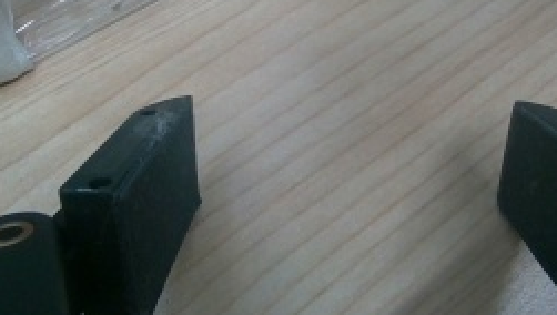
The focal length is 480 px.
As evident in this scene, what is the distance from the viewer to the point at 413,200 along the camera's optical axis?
0.11 metres

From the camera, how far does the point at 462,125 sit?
0.11m

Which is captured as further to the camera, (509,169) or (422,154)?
(422,154)

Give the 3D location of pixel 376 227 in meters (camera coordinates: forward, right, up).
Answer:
(0.104, 0.021, -0.015)

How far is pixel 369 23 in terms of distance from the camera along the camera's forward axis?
0.12 metres

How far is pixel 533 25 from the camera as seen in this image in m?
0.12

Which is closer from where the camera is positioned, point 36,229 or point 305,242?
point 36,229

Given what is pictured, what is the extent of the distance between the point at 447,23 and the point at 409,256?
2.51 inches

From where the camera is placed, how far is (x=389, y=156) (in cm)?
11.0

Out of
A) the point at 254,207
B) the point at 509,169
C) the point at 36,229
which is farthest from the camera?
the point at 254,207

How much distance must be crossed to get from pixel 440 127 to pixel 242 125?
0.05 meters

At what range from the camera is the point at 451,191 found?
106mm

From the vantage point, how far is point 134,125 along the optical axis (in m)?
0.08

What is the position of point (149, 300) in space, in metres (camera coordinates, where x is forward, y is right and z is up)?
(0.074, -0.019, -0.021)

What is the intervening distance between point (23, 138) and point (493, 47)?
0.387 feet

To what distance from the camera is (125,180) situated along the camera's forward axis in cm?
6.7

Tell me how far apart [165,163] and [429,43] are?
7.9cm

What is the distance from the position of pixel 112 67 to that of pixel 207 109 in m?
0.03

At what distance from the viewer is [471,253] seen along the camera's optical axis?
0.10m

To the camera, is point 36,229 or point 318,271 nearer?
point 36,229

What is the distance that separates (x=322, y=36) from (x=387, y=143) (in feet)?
0.11

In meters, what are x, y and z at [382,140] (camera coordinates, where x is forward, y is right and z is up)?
(0.112, 0.024, 0.004)

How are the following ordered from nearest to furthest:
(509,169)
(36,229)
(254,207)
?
1. (36,229)
2. (509,169)
3. (254,207)
